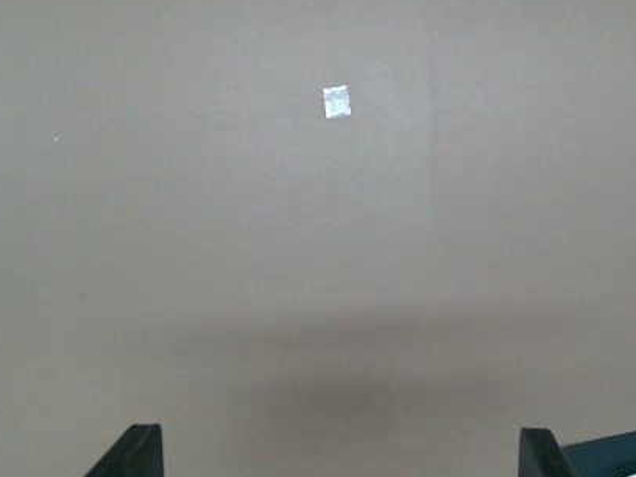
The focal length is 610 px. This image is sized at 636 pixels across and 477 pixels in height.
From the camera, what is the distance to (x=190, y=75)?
60.3 centimetres

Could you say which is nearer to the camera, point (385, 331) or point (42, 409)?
point (385, 331)

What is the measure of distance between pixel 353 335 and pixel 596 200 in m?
0.28

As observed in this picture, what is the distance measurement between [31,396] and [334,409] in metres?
0.31

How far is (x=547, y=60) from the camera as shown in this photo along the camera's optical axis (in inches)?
22.29

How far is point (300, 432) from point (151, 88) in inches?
14.73

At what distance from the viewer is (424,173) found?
58.8cm

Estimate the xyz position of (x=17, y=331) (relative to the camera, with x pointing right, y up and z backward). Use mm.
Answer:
(-300, -93, -643)

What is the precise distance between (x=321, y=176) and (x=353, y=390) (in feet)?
0.71

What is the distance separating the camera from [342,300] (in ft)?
1.99

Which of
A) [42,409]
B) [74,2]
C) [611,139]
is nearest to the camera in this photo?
[611,139]

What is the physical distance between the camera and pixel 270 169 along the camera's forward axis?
1.979 feet

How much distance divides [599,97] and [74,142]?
52.2 cm

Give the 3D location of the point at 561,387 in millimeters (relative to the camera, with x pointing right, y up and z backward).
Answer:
(246, -150, -592)

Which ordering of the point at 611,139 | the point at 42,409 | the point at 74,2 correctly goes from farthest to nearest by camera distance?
the point at 42,409 → the point at 74,2 → the point at 611,139

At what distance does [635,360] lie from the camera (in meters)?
0.58

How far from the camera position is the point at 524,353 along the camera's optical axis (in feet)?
1.95

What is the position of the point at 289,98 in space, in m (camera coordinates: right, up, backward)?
(-0.027, 0.137, -0.595)

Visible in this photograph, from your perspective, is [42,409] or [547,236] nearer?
[547,236]

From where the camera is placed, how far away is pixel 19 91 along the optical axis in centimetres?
62.1

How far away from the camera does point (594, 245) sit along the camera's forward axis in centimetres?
57.7

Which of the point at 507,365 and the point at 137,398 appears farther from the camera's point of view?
the point at 137,398

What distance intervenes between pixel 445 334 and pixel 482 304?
0.05 m
